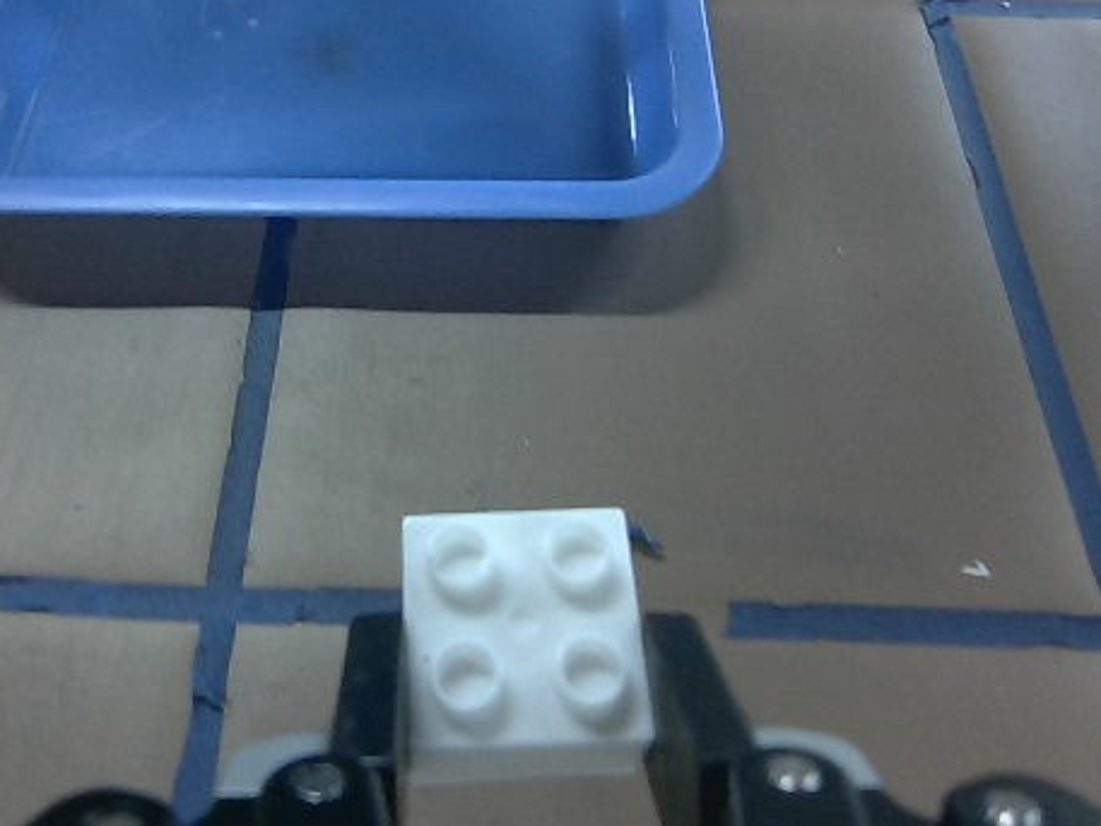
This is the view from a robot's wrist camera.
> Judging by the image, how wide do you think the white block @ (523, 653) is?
Around 3.1 centimeters
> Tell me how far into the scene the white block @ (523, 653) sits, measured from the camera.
Around 14.7 centimeters
